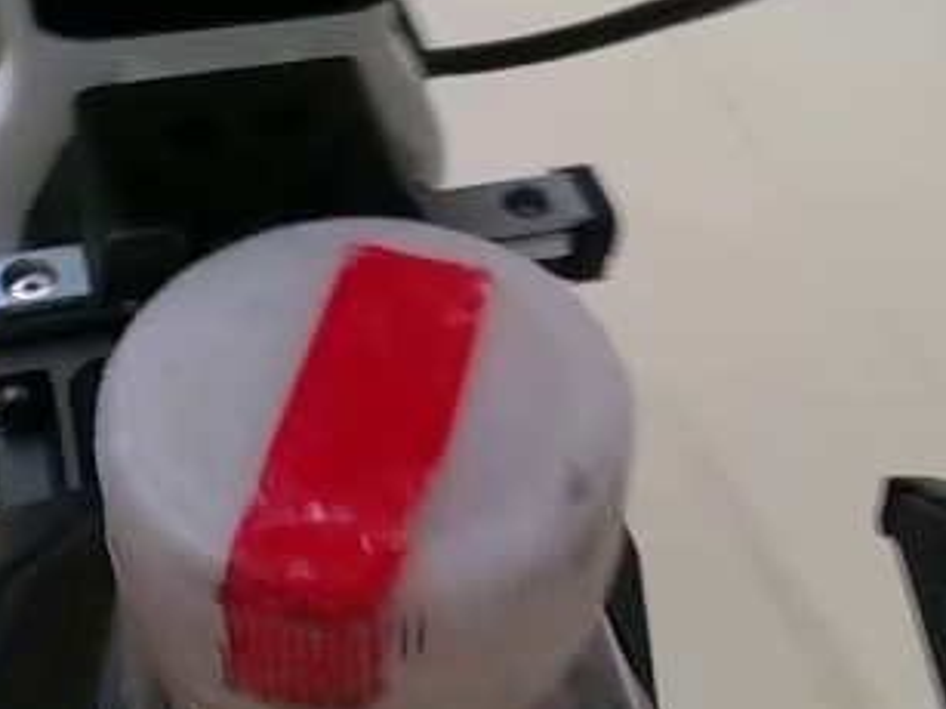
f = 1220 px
Q: Tell me the actual length of the red label strip @ column 322, row 547. Answer in cm. Answer in JSON.
A: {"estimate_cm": 3.5}
Q: need width of the red label strip @ column 322, row 547
Answer in cm. Answer in JSON.
A: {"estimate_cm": 1.1}
Q: camera to the bottle @ column 368, row 420 distance pls
Answer in cm. Answer in JSON.
A: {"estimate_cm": 8.6}
Q: What's the range from the camera to the red label strip @ column 322, row 547, in cm? Answer in JSON.
A: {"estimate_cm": 8.0}
